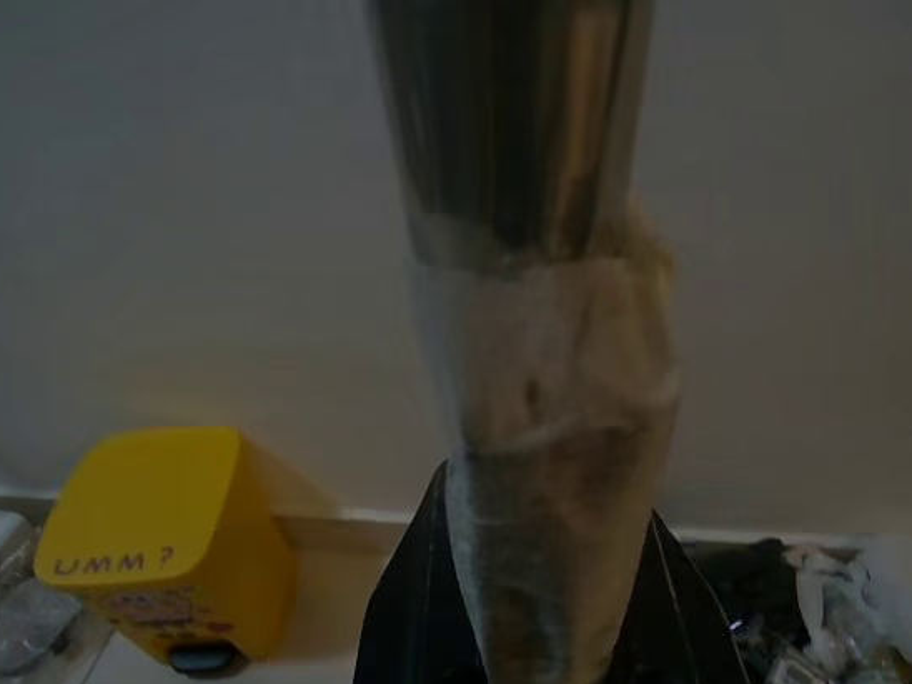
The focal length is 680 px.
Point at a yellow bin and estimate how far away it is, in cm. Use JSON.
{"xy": [162, 536], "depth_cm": 82.1}
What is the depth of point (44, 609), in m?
1.019
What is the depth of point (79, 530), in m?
0.838
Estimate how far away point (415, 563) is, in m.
0.072
